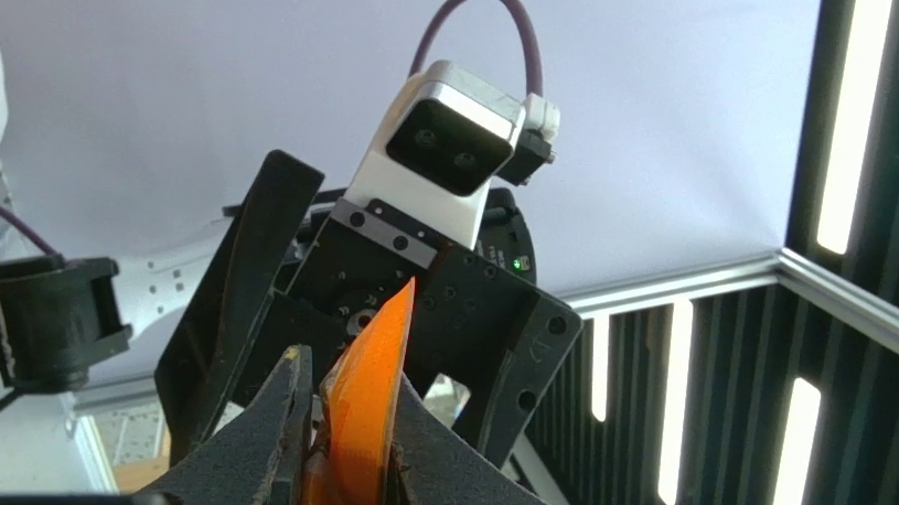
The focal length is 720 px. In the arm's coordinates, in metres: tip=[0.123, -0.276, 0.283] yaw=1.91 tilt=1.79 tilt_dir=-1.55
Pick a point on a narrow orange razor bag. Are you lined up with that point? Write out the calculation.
Narrow orange razor bag: at (356, 432)
Where the gripper would land if lowered vertically: left of the picture
Gap right in the picture ~ 0.022 m
Gap up in the picture ~ -0.047 m
Picture right, in the arm's axes = (cos(yaw), sin(yaw)) = (cos(1.91), sin(1.91)) = (-0.333, 0.943)
Picture up, in the arm's axes = (-sin(yaw), cos(yaw)) = (-0.943, -0.333)
Move = gap right * picture right + gap up * picture up = 0.022 * (-0.333, 0.943) + (-0.047) * (-0.943, -0.333) = (0.037, 0.036) m
Goal = tip + move = (0.123, -0.276) + (0.037, 0.036) = (0.160, -0.240) m
Length of the move = sqrt(0.037**2 + 0.036**2) = 0.052 m
Lined up (within 0.02 m)? 0.052 >= 0.02, so no
